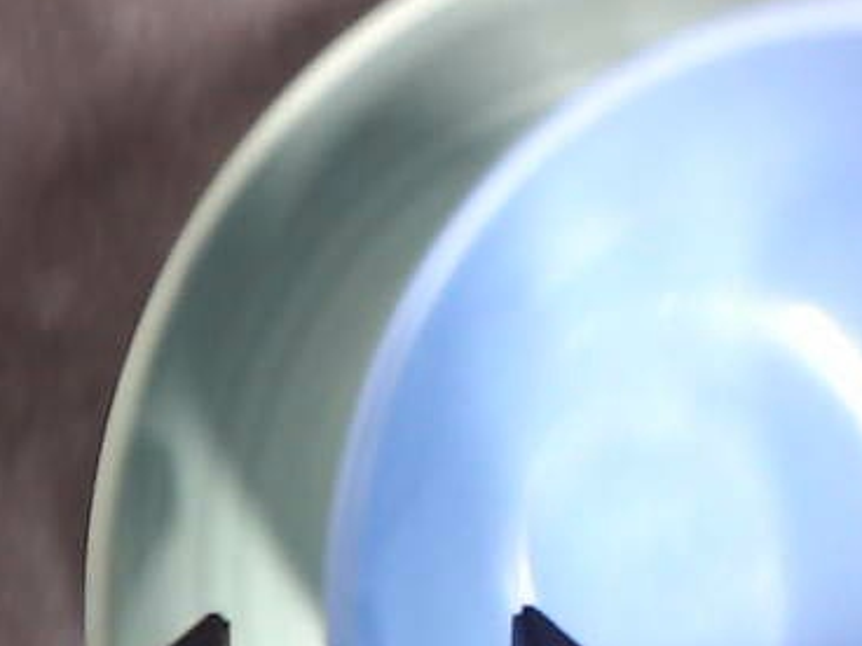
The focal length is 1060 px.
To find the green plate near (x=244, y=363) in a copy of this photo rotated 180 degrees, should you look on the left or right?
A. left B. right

B

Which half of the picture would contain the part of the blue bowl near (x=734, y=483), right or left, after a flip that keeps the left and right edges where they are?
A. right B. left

A

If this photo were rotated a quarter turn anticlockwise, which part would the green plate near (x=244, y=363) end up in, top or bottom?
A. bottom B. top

A

